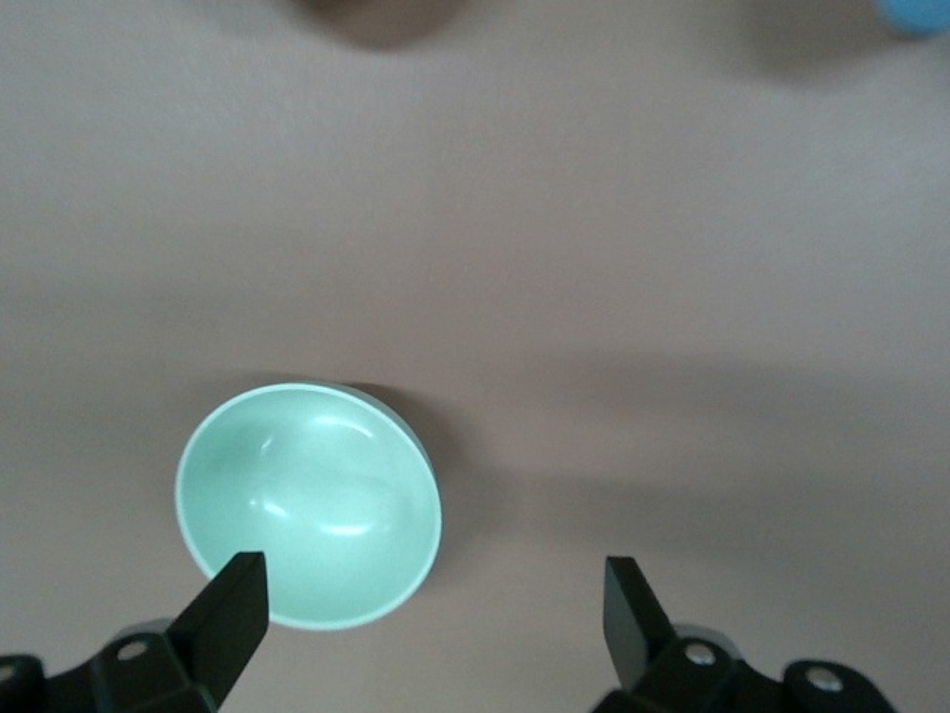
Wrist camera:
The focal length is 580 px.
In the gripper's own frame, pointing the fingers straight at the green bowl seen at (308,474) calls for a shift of 3 inches to the left and 1 inch down.
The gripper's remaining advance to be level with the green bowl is 7 inches.
